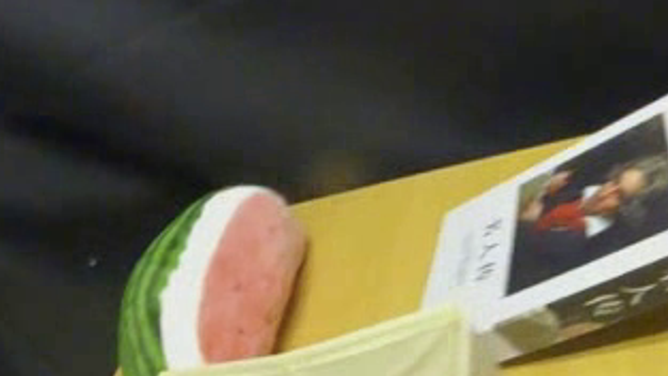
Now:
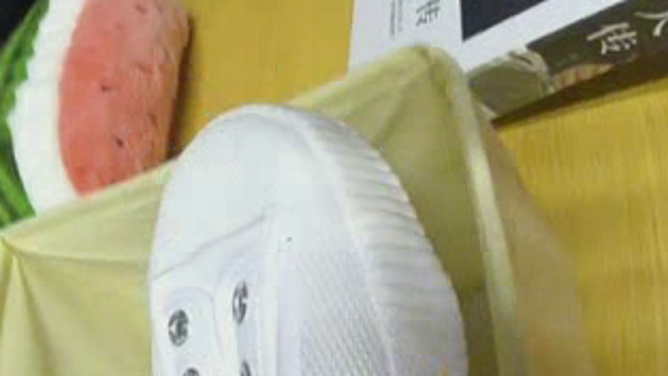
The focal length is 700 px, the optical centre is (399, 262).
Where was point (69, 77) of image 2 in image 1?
[212, 275]
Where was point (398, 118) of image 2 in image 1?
[430, 352]
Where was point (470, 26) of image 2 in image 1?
[511, 287]
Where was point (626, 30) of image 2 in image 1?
[613, 300]
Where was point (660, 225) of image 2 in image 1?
out of view
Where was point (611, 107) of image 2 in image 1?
[606, 355]
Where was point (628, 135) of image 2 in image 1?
[617, 375]
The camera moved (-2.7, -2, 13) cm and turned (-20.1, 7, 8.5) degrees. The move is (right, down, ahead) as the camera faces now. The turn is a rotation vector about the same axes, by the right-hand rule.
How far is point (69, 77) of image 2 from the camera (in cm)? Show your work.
In image 1: (212, 275)
Lens distortion: too large to triangulate
Depth by eye ≈ 41.2 cm
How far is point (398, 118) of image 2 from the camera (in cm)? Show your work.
In image 1: (430, 352)
Lens distortion: too large to triangulate
Depth by eye ≈ 20.1 cm
